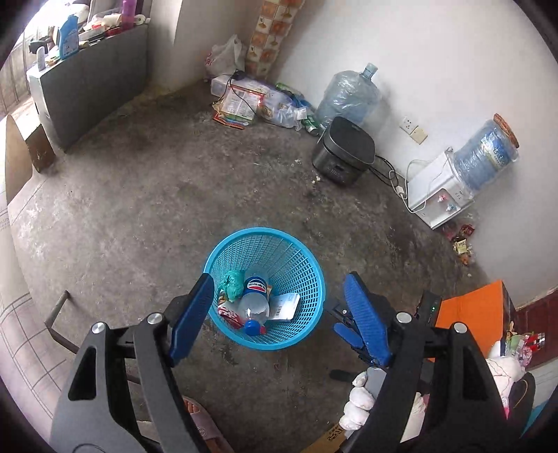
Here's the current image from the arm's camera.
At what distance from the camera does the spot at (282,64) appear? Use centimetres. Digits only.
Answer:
110
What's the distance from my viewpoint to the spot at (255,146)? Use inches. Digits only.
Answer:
35
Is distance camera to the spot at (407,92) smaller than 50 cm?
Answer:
no
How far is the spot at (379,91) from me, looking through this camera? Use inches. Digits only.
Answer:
34
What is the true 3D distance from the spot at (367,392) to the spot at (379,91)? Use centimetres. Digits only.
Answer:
119
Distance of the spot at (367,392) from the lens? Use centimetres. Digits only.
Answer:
16
